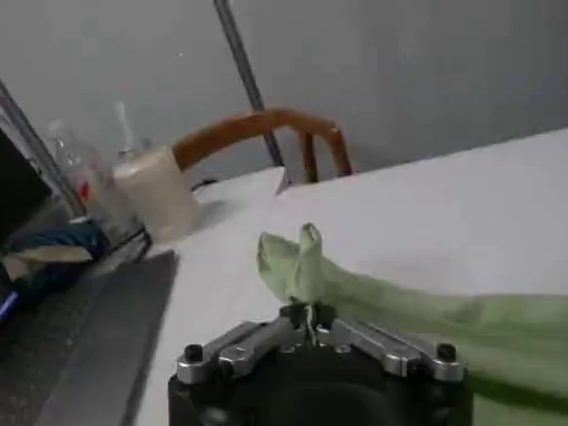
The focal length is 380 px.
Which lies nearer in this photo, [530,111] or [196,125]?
[530,111]

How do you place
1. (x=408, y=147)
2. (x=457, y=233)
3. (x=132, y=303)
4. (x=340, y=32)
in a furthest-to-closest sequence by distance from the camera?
(x=408, y=147) → (x=340, y=32) → (x=132, y=303) → (x=457, y=233)

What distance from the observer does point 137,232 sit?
2.204 ft

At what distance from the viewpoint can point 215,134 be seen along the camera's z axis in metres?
1.31

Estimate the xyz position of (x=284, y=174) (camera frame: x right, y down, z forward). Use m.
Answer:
(0.000, -0.070, 0.698)

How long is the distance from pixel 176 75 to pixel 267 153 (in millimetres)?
512

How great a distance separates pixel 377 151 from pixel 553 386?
149.8 centimetres

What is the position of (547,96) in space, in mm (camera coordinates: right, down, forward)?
(987, -435, 1422)

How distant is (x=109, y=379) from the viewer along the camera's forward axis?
37.7 centimetres

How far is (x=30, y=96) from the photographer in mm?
1838

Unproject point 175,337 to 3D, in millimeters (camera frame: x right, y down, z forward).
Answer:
(-122, 139, 425)

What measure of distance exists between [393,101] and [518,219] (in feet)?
4.07

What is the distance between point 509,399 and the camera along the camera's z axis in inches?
9.34

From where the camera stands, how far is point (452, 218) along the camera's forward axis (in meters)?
0.43

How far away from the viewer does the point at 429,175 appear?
52.7cm

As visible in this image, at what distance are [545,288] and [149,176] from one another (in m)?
0.50

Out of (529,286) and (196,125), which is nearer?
(529,286)

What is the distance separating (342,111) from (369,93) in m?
0.13

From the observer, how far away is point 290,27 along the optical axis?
145.9cm

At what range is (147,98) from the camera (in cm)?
172.4

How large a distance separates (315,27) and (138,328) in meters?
1.34

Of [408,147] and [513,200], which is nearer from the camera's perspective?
[513,200]

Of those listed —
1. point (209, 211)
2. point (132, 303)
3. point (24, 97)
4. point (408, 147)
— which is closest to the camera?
point (132, 303)
